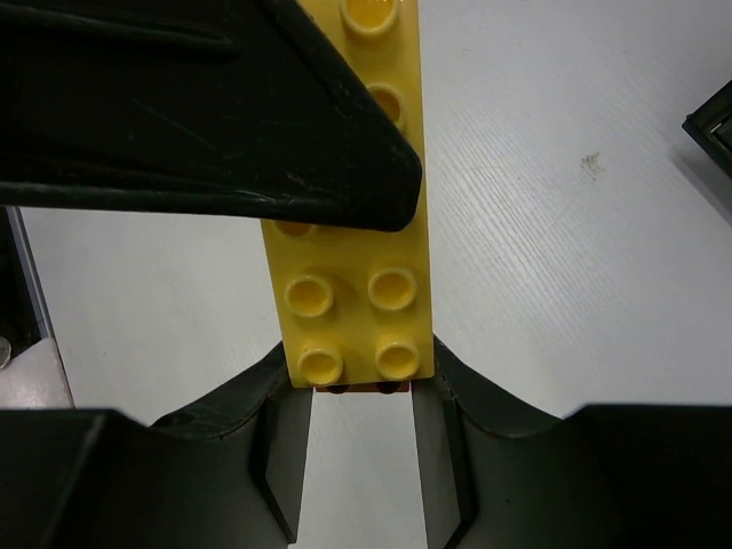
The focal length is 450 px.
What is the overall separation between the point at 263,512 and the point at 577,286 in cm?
26.4

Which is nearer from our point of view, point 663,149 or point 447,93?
point 663,149

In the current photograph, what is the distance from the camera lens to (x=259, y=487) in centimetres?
7.4

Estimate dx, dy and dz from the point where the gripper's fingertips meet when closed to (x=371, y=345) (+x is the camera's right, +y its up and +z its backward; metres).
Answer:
(0.002, 0.006, 0.056)

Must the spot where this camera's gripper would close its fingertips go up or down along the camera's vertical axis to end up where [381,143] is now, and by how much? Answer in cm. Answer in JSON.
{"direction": "up", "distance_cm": 4.1}

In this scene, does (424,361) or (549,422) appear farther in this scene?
(424,361)

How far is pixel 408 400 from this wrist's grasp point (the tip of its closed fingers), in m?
0.17

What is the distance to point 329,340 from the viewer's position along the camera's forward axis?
92mm

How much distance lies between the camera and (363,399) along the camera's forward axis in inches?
12.11

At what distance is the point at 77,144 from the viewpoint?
6.5cm

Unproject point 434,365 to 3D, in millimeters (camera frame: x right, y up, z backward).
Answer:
(15, -20, -96)

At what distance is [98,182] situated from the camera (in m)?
0.07

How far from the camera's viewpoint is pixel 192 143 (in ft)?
0.22

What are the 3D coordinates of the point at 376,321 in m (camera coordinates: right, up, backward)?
(0.003, -0.010, -0.091)

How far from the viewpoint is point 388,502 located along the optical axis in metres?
0.29

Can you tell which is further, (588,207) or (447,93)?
(447,93)

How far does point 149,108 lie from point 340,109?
0.03 metres

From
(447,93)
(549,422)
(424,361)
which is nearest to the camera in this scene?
(549,422)

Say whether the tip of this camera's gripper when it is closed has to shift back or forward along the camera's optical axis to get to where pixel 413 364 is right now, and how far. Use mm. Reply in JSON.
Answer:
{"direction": "back", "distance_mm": 56}

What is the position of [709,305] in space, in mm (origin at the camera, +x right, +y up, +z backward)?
(207, -20, -266)

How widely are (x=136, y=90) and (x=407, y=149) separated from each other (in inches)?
1.60

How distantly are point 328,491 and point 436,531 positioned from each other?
0.23 metres

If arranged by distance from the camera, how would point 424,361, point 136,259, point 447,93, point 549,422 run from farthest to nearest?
point 136,259, point 447,93, point 424,361, point 549,422

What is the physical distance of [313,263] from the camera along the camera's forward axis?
86 millimetres

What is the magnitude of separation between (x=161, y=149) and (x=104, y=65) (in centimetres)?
1.3

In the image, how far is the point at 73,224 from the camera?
0.42 metres

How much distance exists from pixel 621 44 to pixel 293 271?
345mm
